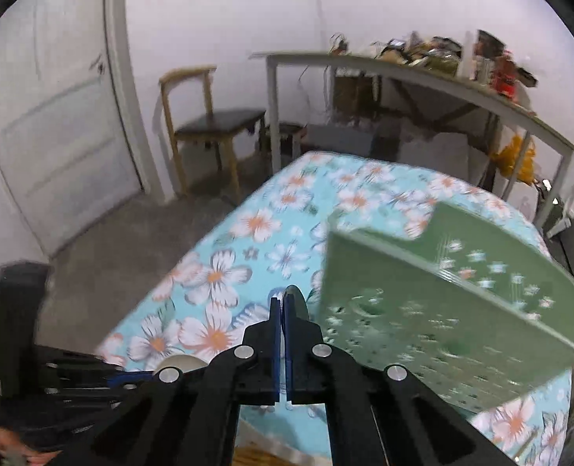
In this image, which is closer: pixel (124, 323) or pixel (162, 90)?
pixel (124, 323)
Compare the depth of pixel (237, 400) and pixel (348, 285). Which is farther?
pixel (348, 285)
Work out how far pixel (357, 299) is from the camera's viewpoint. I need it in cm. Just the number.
14
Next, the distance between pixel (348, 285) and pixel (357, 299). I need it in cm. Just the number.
1
